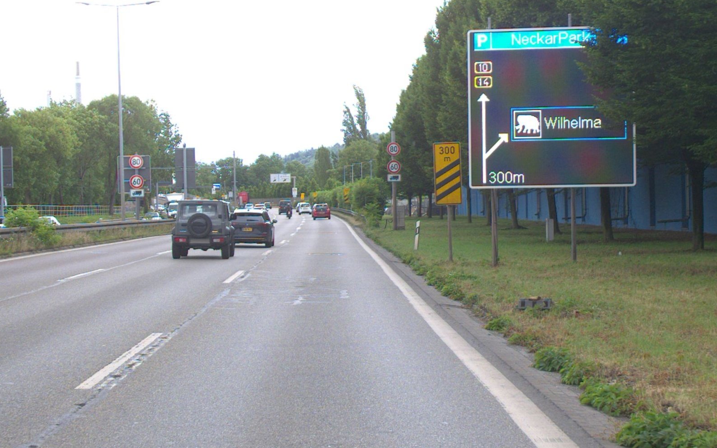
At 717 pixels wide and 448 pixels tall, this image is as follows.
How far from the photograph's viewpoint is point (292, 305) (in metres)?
23.7

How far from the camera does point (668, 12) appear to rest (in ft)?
90.6

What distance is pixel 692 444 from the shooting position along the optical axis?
31.0 ft

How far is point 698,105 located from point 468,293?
552 cm

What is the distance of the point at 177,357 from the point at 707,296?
9512 mm

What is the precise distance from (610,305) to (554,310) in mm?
1027

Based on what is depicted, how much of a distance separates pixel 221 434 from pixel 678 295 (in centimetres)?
1280

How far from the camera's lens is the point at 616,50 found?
97.8ft

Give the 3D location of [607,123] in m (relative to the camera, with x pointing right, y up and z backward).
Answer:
(4.97, 1.99, -31.09)

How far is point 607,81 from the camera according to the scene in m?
29.4

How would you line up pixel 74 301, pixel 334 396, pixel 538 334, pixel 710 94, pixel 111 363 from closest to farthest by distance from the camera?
pixel 334 396 < pixel 111 363 < pixel 538 334 < pixel 74 301 < pixel 710 94

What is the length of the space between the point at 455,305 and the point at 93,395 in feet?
40.9

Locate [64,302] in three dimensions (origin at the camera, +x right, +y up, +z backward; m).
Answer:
(-4.52, -1.19, -23.77)

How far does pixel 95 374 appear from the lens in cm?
1388

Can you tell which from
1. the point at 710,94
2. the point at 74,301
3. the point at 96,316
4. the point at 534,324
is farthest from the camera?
the point at 710,94

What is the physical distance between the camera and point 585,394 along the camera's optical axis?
12830 millimetres

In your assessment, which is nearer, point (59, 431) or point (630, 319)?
point (59, 431)

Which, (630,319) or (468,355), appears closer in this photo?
(468,355)

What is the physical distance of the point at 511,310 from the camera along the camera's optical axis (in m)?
21.3

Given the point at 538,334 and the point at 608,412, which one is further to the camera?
the point at 538,334

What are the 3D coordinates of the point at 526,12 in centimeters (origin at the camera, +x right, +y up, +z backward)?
(446, 557, -4115)

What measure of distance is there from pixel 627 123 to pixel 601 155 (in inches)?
131

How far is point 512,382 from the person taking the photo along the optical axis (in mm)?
13482
